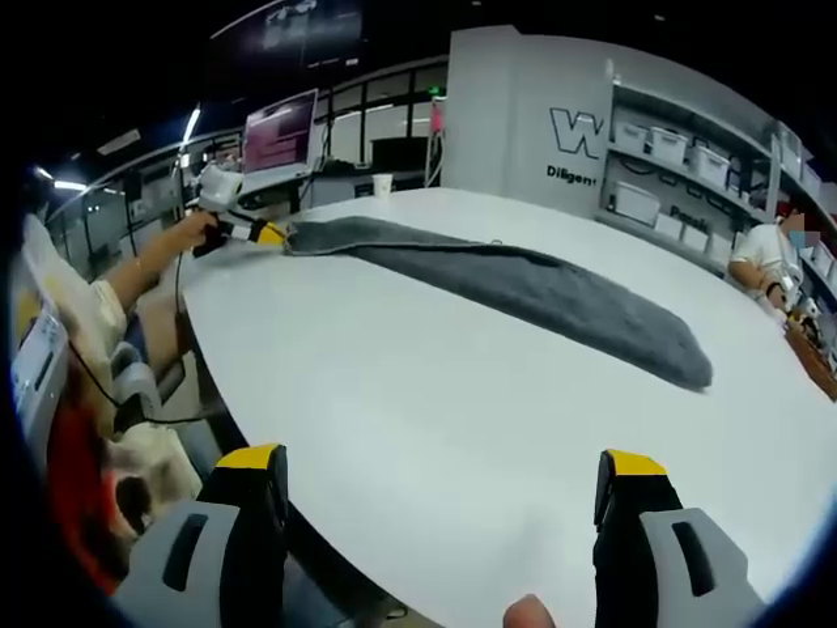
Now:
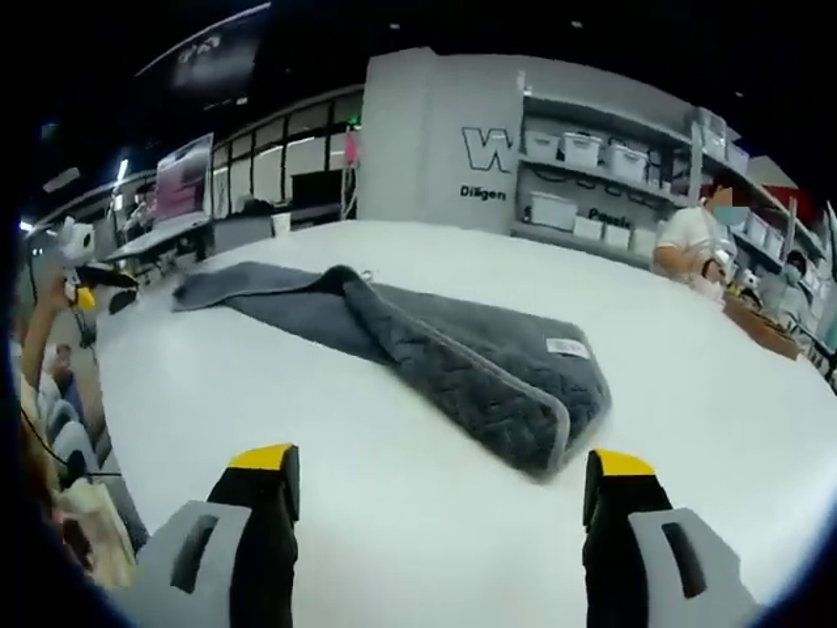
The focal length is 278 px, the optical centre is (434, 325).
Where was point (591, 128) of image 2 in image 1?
[677, 126]
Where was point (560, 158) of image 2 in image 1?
[647, 152]
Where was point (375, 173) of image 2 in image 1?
[462, 144]
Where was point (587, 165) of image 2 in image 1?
[673, 162]
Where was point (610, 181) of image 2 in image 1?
[693, 182]
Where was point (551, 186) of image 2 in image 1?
[635, 178]
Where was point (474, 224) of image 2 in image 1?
[558, 205]
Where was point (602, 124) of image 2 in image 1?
[687, 123]
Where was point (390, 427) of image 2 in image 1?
[567, 383]
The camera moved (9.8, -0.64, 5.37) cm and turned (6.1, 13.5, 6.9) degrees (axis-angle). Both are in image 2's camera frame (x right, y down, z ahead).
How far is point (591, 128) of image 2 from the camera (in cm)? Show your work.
Same point in image 1: (677, 126)
Lens distortion: too large to triangulate
Depth ≈ 173.3 cm
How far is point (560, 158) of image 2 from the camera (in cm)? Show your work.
Same point in image 1: (647, 152)
Lens distortion: too large to triangulate
Depth ≈ 172.2 cm
